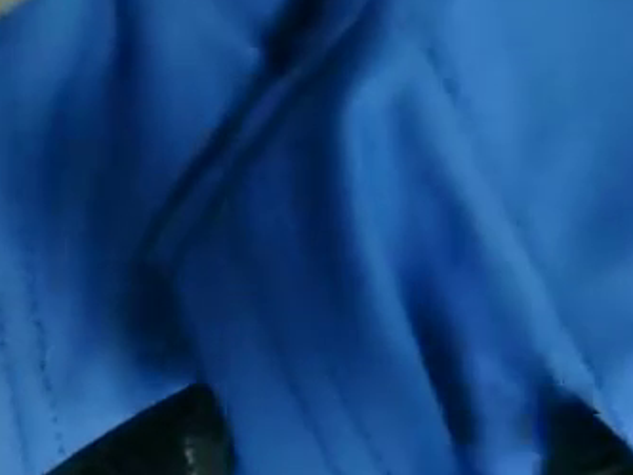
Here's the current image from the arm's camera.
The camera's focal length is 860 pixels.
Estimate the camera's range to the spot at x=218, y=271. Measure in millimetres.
about 117 mm

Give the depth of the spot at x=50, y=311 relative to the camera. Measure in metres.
about 0.12 m

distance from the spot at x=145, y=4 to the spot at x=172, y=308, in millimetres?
about 40 mm

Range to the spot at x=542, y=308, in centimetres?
about 12 cm

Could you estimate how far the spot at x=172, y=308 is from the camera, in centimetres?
about 12 cm

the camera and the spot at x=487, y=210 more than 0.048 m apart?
yes

